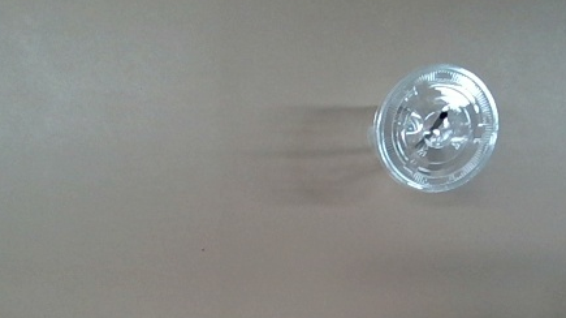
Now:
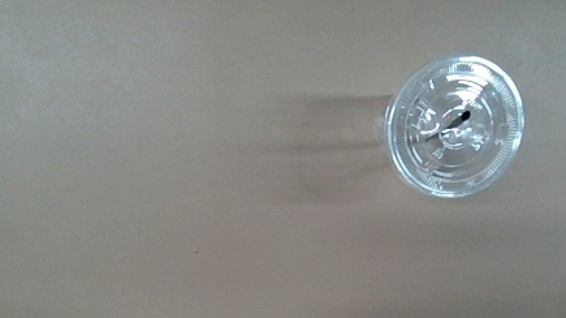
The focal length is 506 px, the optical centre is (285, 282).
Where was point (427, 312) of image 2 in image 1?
[419, 307]
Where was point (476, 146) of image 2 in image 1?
[457, 145]
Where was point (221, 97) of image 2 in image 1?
[227, 107]
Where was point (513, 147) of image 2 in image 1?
[489, 145]
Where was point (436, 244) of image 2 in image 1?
[426, 243]
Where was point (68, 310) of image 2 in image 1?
[82, 305]
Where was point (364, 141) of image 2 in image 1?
[358, 147]
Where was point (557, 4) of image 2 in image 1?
[532, 24]
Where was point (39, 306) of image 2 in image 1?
[56, 301]
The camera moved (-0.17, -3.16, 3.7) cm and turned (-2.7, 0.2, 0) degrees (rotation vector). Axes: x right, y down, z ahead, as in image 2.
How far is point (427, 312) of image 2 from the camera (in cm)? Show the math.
In image 1: (419, 307)
Lens distortion: small
Without the rotation = (419, 307) rotated by (2.7, -0.2, 0) degrees = (417, 283)
Disparity in y = 283 - 312 = -29 px
Pixels from centre = 283 - 282 = 1 px
Depth = (focal length * move down - pixels from centre * move ahead) / disparity = (506 * (-3.16) - 1 * 3.7) / (-29) = (-1598.96 - 3.7) / (-29) = -1602.66 / (-29) = 55.3 cm
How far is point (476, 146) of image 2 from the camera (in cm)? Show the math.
In image 1: (457, 145)
Lens distortion: small
Without the rotation = (457, 145) rotated by (2.7, -0.2, 0) degrees = (457, 119)
Disparity in y = 119 - 146 = -27 px
Pixels from centre = 119 - 282 = -163 px
Depth = (focal length * move down - pixels from centre * move ahead) / disparity = (506 * (-3.16) - (-163) * 3.7) / (-27) = (-1598.96 - (-603.1)) / (-27) = -995.86 / (-27) = 36.9 cm
